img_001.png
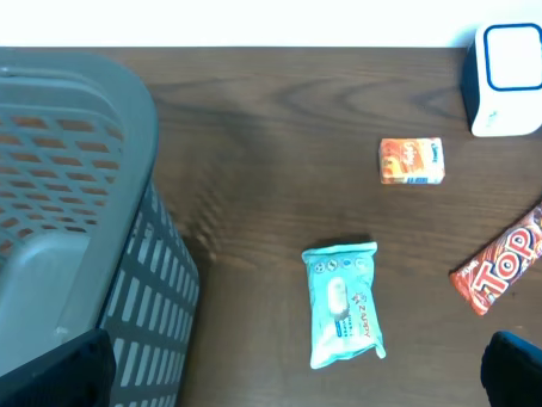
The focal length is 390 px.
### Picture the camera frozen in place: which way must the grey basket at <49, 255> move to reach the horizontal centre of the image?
right

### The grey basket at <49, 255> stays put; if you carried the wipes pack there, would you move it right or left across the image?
left

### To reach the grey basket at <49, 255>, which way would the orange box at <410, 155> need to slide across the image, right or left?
left

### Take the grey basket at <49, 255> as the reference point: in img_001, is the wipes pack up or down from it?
down

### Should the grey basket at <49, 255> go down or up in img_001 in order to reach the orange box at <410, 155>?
up

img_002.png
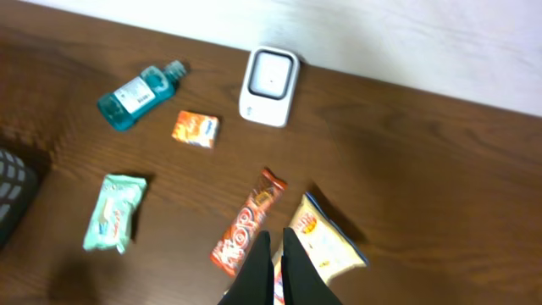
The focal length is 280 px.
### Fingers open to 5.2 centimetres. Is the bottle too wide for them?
yes

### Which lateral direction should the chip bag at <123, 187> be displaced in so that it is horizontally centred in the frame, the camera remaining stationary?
right

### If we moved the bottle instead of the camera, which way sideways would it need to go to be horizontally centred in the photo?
right

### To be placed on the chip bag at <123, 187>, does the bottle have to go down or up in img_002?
down

